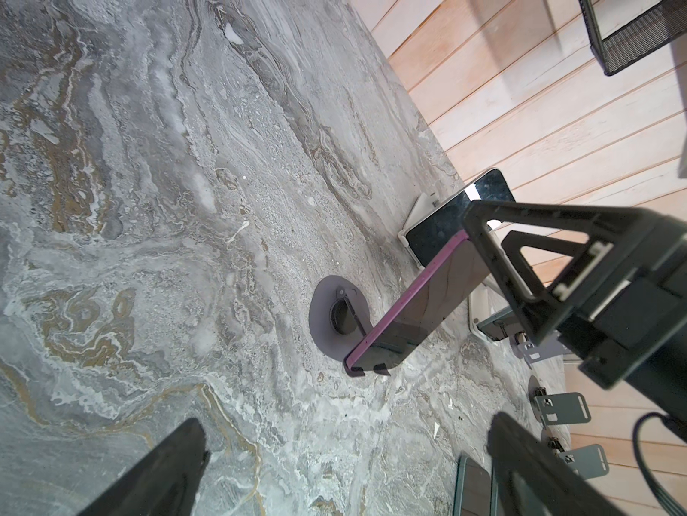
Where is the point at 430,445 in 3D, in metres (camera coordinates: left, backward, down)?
(-0.108, -0.350, 0.217)

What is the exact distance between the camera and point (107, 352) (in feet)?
0.583

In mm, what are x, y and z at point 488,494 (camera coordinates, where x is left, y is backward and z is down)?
(-200, -386, 304)

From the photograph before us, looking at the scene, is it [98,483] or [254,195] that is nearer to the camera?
[98,483]

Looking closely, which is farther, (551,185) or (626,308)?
(551,185)

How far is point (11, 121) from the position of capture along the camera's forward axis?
17.9 centimetres

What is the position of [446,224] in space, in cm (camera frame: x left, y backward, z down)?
(-14.1, -39.8, -4.2)

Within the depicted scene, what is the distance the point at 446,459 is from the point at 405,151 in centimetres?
43.7

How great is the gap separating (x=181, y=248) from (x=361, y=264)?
0.196 meters

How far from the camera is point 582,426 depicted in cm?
74.7

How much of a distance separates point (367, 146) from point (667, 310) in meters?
0.368

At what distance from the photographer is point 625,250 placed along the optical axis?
118 mm

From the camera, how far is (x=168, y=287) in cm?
21.0

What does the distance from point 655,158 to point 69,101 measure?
2.607 feet

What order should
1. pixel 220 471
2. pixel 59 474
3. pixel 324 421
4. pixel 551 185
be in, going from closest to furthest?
pixel 59 474 < pixel 220 471 < pixel 324 421 < pixel 551 185

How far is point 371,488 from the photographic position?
27.6 centimetres

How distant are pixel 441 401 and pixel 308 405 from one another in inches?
8.56

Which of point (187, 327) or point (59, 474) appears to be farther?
point (187, 327)

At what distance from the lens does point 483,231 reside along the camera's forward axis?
0.559 ft

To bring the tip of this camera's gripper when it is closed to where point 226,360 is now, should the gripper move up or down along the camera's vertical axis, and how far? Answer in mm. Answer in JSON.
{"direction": "down", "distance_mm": 21}

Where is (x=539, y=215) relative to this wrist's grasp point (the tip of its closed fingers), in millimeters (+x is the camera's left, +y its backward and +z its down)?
(-103, -59, -74)

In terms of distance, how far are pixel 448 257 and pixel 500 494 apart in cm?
13.2

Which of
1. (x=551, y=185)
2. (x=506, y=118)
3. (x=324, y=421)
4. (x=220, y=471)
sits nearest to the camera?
(x=220, y=471)

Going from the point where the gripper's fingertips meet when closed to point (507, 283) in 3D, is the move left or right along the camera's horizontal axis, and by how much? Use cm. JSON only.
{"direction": "right", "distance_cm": 8.8}

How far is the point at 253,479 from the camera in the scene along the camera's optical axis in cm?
21.1

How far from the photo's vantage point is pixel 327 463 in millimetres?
253

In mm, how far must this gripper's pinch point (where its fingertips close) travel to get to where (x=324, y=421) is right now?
191
